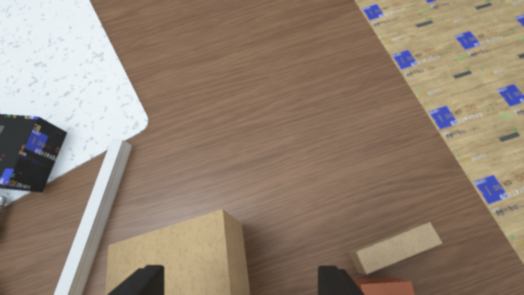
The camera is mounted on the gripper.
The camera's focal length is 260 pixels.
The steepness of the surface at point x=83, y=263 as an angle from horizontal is 90°.
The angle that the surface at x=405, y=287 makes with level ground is 0°.
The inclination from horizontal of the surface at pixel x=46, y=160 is 90°.
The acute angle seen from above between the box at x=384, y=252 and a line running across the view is 20°.
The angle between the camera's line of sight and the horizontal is 68°.
